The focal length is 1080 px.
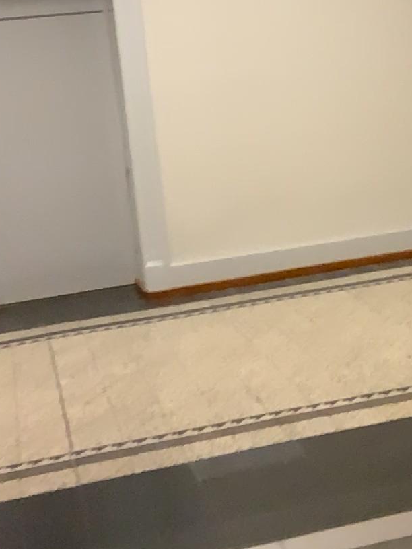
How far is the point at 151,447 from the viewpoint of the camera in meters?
4.30

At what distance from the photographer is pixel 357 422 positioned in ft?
14.0

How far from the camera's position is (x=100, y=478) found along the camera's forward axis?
158 inches

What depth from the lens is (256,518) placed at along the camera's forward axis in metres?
3.53
